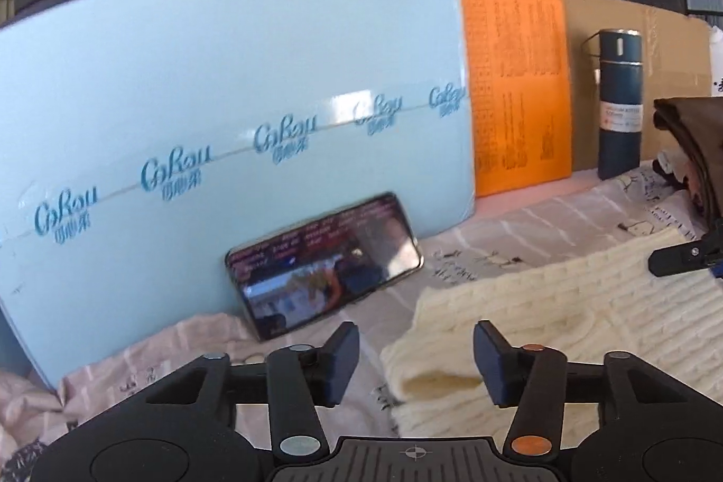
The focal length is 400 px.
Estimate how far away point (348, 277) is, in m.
0.315
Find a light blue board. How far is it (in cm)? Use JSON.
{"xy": [252, 69], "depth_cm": 24.8}
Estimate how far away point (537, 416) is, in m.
0.068
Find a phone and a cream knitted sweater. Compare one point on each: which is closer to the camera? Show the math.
Phone: pixel (294, 277), depth ≈ 29.1 cm
Cream knitted sweater: pixel (590, 305), depth ≈ 20.9 cm
Comparison: 20.9 < 29.1
Closer: cream knitted sweater
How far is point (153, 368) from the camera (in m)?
0.214
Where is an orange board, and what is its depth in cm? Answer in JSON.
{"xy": [514, 21], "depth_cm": 44.4}
